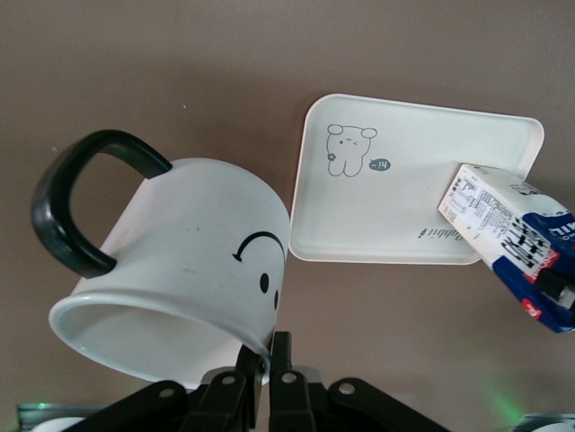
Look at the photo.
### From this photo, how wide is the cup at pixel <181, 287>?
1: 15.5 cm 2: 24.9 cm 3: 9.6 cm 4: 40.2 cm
3

